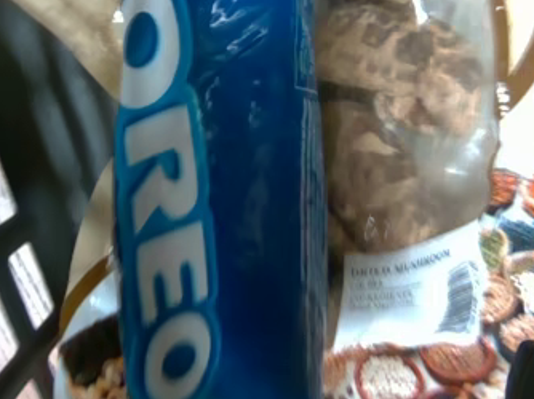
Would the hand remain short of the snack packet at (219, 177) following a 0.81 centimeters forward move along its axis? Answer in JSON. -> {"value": true}
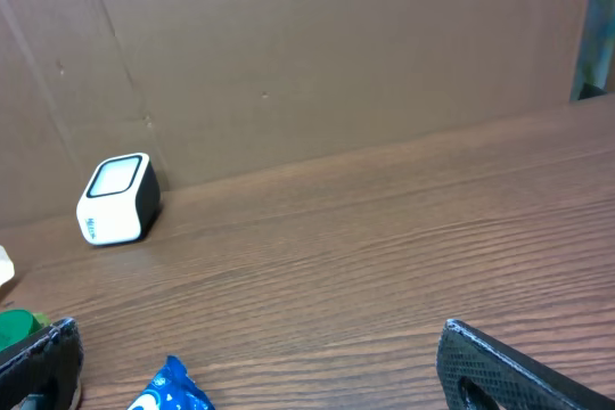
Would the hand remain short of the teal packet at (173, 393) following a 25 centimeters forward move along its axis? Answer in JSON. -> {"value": false}
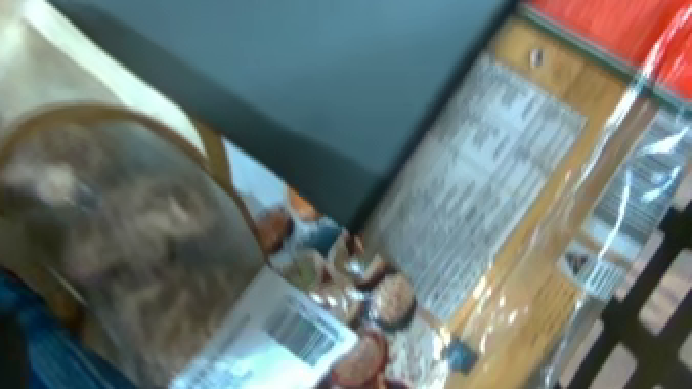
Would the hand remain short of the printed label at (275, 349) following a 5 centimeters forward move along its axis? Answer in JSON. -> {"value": true}
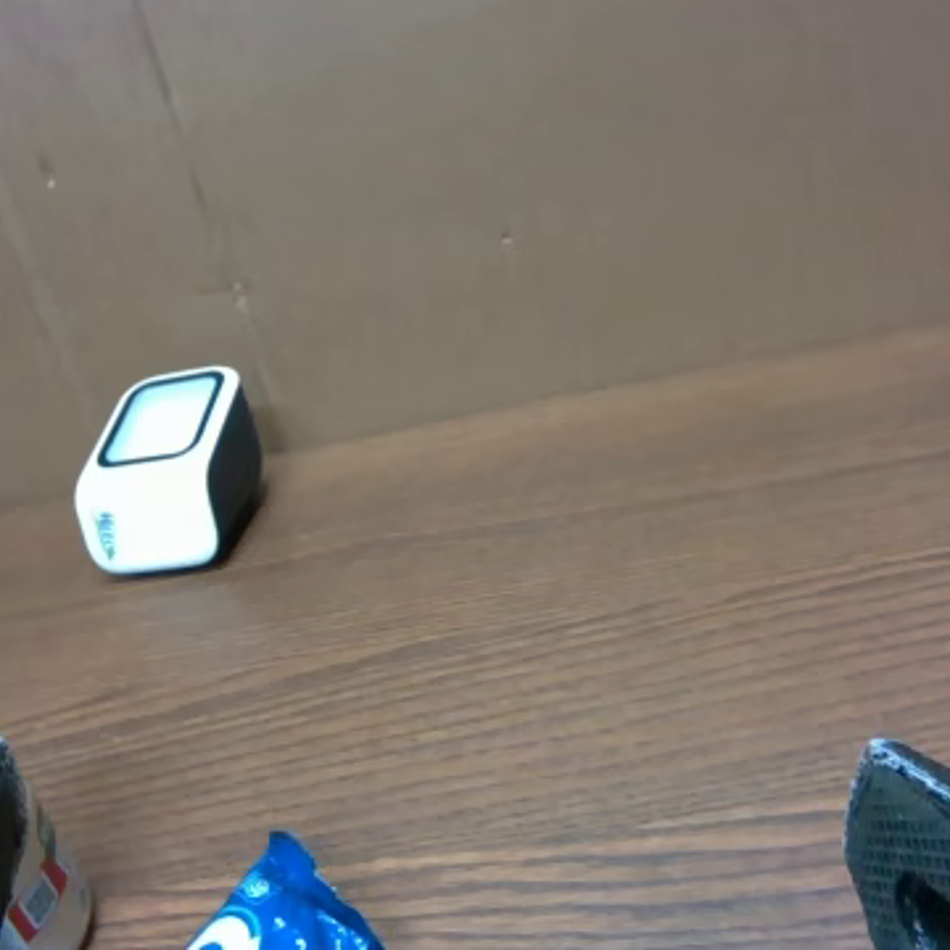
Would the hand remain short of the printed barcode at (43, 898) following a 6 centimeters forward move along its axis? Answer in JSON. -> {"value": true}
